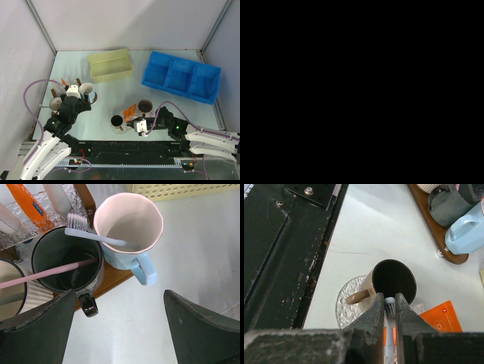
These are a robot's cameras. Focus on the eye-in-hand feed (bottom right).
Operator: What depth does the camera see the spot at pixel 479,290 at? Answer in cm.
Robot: 44.4 cm
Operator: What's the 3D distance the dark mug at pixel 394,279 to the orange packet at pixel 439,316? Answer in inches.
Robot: 4.1 in
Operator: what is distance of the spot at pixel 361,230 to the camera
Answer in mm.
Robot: 368 mm
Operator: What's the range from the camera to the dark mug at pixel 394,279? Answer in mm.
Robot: 276 mm
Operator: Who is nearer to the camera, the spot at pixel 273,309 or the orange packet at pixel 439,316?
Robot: the orange packet at pixel 439,316
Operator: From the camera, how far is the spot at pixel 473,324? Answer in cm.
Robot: 39.2 cm
